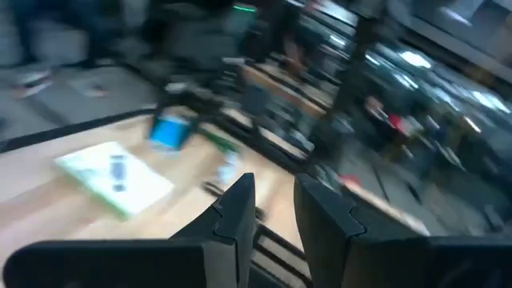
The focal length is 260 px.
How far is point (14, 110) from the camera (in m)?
1.546
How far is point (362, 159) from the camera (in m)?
3.944
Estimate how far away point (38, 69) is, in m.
2.053
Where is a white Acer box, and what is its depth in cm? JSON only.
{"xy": [110, 171], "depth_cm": 33.6}
